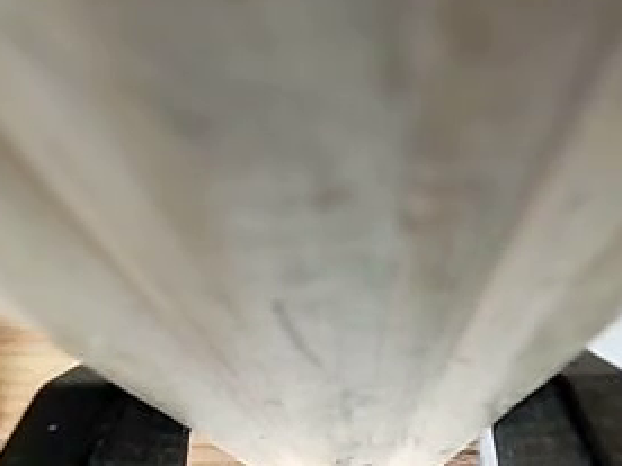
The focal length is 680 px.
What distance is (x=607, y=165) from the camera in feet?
0.152

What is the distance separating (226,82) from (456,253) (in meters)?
0.022

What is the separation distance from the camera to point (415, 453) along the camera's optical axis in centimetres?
8.4

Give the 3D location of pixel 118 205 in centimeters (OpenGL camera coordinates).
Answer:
(-1.4, 0.2, -4.9)

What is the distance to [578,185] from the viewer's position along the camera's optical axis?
0.047 m

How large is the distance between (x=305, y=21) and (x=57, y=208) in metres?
0.024

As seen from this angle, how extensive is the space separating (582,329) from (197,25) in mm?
45

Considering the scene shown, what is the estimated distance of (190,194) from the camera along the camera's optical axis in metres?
0.047

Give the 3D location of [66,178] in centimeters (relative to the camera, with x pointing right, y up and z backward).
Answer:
(-1.7, 0.4, -4.7)

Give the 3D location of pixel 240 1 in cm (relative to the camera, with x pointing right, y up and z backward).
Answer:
(-0.4, 1.2, -3.7)

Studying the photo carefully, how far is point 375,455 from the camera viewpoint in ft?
0.269

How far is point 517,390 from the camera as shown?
2.84 inches

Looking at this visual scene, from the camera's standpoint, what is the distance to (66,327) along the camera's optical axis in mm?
60

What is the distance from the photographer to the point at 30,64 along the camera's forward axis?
0.040m

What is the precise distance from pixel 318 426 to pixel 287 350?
1.8 centimetres

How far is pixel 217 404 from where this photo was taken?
72 millimetres
